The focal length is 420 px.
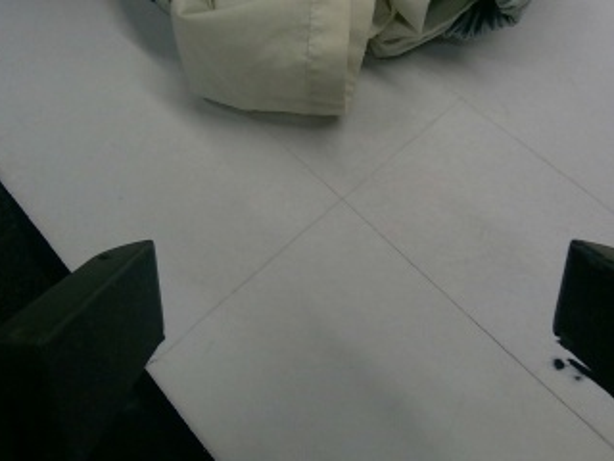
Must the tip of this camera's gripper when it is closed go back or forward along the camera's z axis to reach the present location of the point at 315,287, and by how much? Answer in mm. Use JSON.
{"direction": "forward", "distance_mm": 66}

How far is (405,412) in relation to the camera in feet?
0.52

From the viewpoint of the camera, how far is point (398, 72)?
230mm

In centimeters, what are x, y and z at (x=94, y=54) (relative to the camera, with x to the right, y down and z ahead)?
(-11.5, -9.5, 22.7)

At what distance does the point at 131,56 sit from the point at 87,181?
0.08m

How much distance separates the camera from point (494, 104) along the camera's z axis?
0.732 ft

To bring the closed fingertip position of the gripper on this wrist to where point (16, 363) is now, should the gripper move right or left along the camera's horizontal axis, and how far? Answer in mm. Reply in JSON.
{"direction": "left", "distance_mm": 52}

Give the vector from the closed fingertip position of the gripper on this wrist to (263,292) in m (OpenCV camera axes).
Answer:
(-0.030, 0.020, 0.065)

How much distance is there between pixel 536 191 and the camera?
0.660ft

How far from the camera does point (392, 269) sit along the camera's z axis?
0.18 metres

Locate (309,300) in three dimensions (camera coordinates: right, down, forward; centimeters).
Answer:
(0.1, 2.9, 17.6)

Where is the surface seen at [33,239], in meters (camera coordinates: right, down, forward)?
(-0.119, 0.004, 0.184)

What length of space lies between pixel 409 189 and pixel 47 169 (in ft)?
0.56

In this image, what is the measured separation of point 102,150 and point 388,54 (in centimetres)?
15.7

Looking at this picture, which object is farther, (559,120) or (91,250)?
(559,120)

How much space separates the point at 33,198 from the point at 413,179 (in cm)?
17.6

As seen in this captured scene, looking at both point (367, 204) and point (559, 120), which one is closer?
point (367, 204)

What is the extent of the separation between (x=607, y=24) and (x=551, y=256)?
0.17 meters

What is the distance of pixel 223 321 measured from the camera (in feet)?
0.56

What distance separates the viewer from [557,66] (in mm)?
236

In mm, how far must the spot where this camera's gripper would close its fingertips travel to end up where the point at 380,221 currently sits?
84

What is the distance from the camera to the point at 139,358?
0.08 m

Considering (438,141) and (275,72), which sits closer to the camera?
(275,72)

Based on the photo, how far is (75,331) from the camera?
6.4 centimetres

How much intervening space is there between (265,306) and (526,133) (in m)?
0.16
